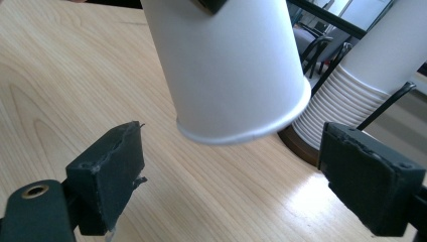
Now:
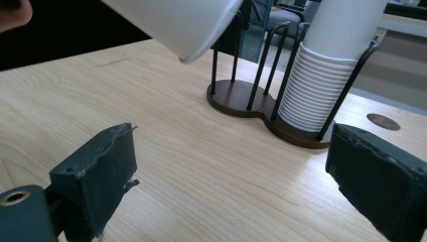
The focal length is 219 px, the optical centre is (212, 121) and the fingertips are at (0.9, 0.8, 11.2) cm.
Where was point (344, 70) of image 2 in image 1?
[375, 100]
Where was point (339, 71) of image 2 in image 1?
[370, 100]
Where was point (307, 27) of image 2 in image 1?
[349, 48]
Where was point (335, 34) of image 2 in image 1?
[378, 63]
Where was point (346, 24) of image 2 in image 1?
[393, 56]
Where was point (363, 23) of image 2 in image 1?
[409, 60]
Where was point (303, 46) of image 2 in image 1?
[340, 66]
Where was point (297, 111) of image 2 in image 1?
[313, 127]
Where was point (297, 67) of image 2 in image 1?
[328, 84]
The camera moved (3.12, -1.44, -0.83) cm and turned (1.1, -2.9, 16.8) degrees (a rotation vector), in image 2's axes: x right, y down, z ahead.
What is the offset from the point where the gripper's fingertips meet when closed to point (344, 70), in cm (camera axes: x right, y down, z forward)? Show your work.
Same point in image 1: (375, 100)
Lens distortion: small
Corrected for the turn = (375, 100) rotated by (-1.1, 2.9, -16.8) degrees = (379, 54)
Shift in x = 379 - 344 = 35 px
Pixels from centre = 379 - 212 = 167 px
Depth = (focal length * move right - pixels from centre * move ahead) / shift = (219 * 3.12 - 167 * (-0.83)) / 35 = (683.28 - (-138.61)) / 35 = 821.89 / 35 = 23.5 cm
Right of the camera ~ 14.3 cm
Down from the camera ~ -5.6 cm
From the fingertips = (right, down, depth) - fingertips = (14.3, -5.6, 23.5) - (0.9, 0.8, 11.2) = (13.4, -6.4, 12.3) cm
Between the fingers? no
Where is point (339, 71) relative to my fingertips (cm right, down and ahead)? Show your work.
Same point in image 1: (370, 100)
Lens distortion: small
Corrected for the turn = (370, 100) rotated by (-1.1, 2.9, -16.8) degrees = (374, 56)
Shift in x = 374 - 339 = 35 px
Pixels from centre = 374 - 212 = 162 px
Depth = (focal length * move right - pixels from centre * move ahead) / shift = (219 * 3.12 - 162 * (-0.83)) / 35 = (683.28 - (-134.46)) / 35 = 817.74 / 35 = 23.4 cm
Right of the camera ~ 13.8 cm
Down from the camera ~ -5.4 cm
From the fingertips = (right, down, depth) - fingertips = (13.8, -5.4, 23.4) - (0.9, 0.8, 11.2) = (12.9, -6.2, 12.2) cm
Between the fingers? no
